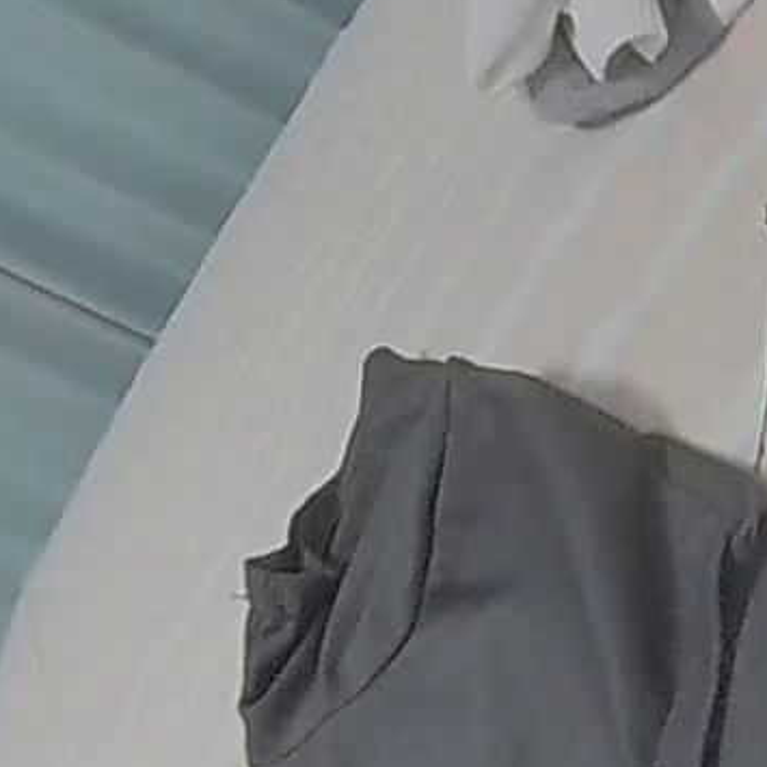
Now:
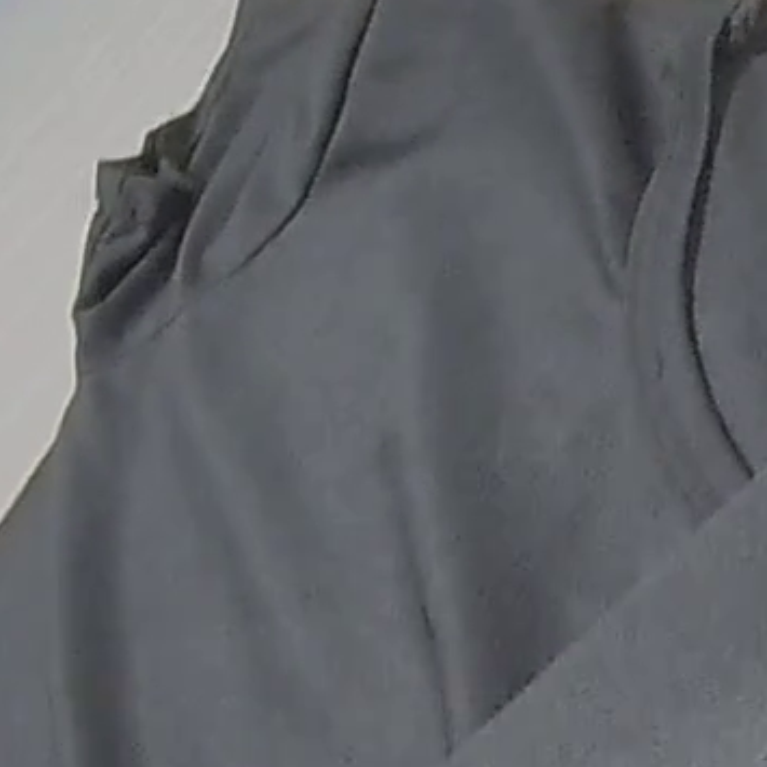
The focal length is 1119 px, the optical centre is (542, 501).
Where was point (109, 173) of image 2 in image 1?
[256, 571]
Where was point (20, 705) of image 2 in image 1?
out of view
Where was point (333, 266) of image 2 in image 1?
[435, 713]
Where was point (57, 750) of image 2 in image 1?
out of view
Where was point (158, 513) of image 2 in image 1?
out of view
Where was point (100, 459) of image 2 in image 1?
out of view
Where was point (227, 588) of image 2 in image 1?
out of view
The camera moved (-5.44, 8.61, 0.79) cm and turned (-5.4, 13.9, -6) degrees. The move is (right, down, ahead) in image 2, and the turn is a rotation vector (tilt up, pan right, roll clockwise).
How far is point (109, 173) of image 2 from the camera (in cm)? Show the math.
Same point in image 1: (256, 571)
Lens distortion: too large to triangulate
Estimated depth ≈ 36.8 cm
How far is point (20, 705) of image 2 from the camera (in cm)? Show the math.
Same point in image 1: out of view, so can't triangulate
Estimated depth ≈ 30.6 cm
